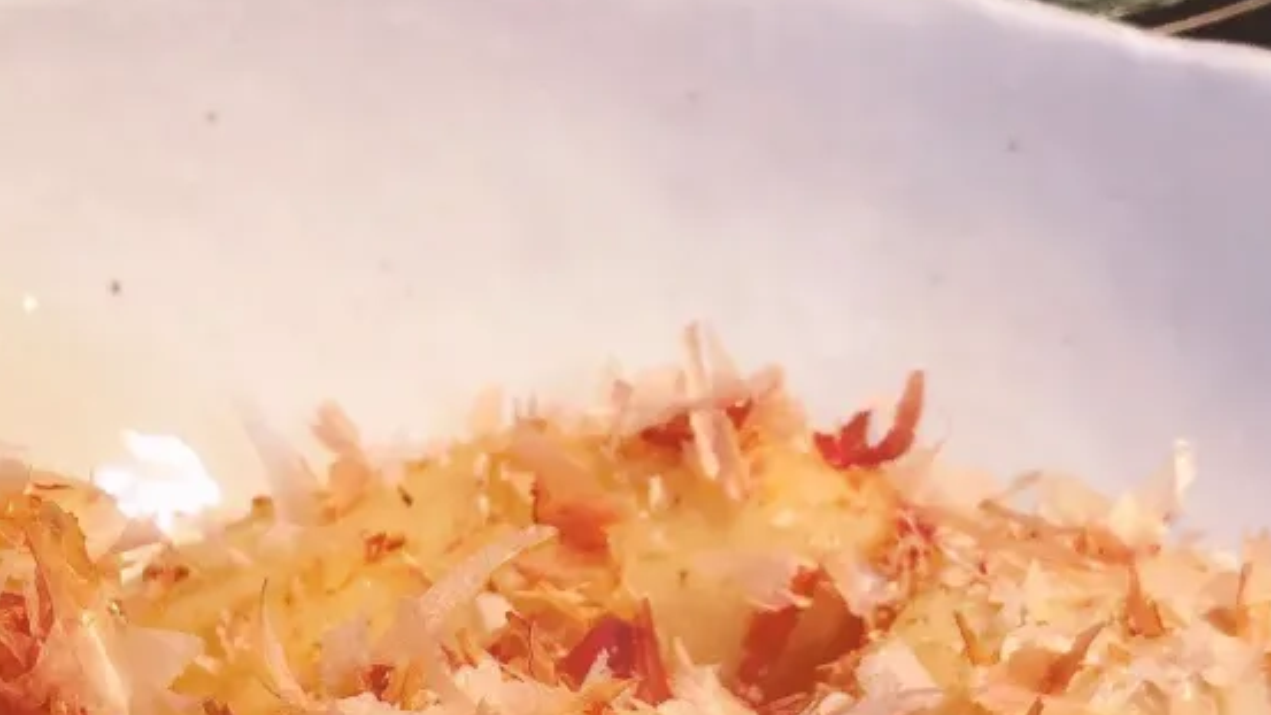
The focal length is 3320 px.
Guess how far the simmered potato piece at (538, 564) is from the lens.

approximately 250 mm

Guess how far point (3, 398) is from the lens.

approximately 270 mm

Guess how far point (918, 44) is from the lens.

approximately 282 mm

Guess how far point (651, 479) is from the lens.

approximately 255 mm

